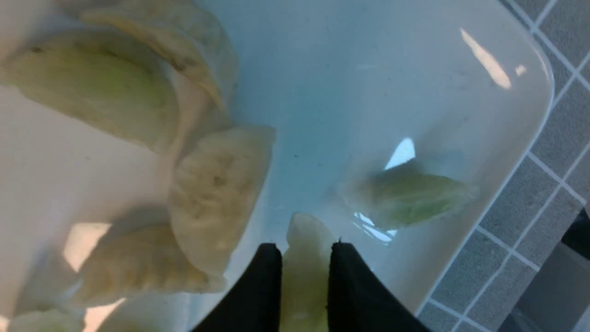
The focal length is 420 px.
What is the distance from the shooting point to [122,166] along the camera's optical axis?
149 mm

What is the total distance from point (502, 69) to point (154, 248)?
0.538 feet

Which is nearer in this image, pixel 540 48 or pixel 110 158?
pixel 110 158

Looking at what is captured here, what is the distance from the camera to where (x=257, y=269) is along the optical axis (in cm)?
9.8

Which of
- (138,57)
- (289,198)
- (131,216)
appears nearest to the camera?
(138,57)

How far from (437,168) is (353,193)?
0.139 ft

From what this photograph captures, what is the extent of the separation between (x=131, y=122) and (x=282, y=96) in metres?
0.058

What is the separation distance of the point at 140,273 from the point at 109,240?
0.059ft

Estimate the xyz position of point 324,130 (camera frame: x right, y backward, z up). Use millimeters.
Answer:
(11, -172, 17)

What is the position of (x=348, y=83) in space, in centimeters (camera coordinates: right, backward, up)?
(2.1, -16.9, 3.5)

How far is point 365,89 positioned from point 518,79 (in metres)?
0.072

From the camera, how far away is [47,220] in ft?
0.480

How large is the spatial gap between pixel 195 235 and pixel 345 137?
73 mm

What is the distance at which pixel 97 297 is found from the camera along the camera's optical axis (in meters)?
0.148

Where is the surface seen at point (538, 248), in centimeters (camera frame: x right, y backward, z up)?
(13.9, -24.1, -4.5)

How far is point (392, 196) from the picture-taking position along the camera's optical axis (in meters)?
0.181

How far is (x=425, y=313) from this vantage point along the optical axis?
224 mm

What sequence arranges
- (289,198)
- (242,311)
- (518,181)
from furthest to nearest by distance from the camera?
(518,181) → (289,198) → (242,311)

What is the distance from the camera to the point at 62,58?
11.9cm

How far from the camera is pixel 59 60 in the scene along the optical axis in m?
0.119

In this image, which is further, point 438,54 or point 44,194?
point 438,54

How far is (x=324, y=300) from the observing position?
0.379 feet

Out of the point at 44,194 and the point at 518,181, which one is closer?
the point at 44,194
